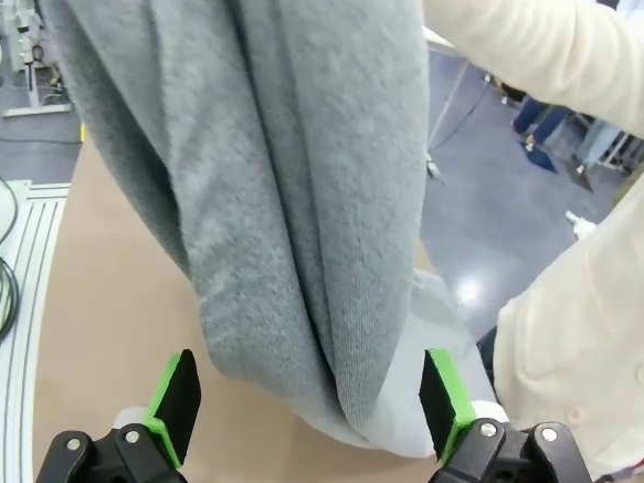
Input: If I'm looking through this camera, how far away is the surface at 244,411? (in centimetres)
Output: ~42.2cm
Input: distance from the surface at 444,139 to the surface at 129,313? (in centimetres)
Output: ~268.1cm
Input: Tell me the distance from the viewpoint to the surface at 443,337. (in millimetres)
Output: ~549mm
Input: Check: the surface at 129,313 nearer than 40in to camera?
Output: yes
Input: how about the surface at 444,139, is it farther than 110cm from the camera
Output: yes
